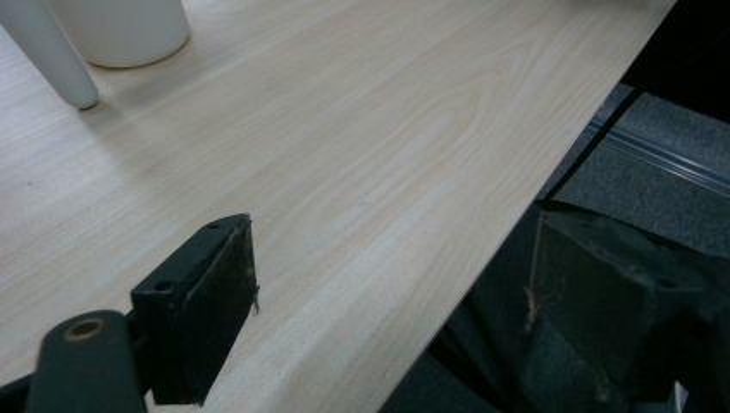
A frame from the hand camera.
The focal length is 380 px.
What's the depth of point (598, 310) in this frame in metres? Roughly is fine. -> About 0.07 m.
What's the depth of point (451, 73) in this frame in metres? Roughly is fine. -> About 0.25 m.
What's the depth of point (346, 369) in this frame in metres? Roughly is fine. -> About 0.13 m.
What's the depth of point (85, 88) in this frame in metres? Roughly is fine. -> About 0.20 m.
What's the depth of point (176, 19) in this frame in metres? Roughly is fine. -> About 0.23 m.
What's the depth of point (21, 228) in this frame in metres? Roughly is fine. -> About 0.16 m.
